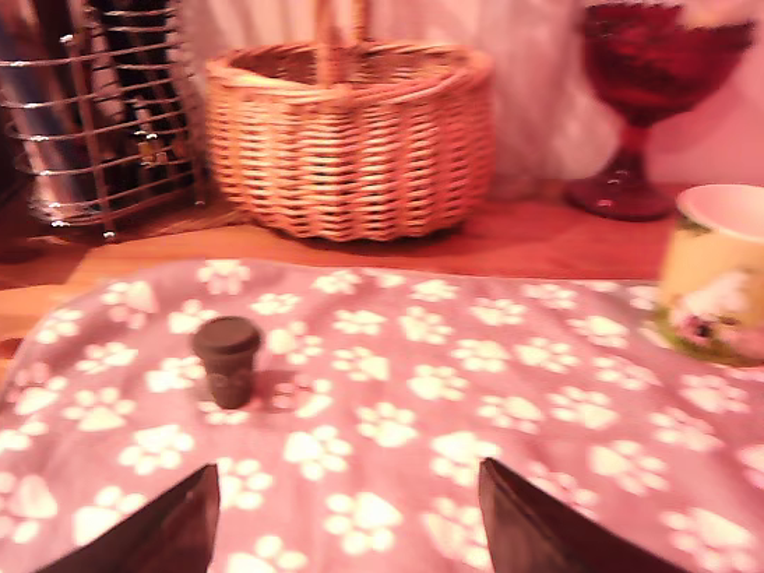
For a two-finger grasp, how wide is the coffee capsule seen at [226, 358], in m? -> about 0.027 meters
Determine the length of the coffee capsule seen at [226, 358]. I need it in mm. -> about 46 millimeters
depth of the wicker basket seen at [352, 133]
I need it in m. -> about 0.417 meters
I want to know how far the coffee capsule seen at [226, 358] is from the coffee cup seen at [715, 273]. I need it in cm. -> about 26.1 centimeters
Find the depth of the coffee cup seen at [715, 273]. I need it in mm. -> about 337 millimeters
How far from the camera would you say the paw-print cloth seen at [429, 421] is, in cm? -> about 32.1 centimeters
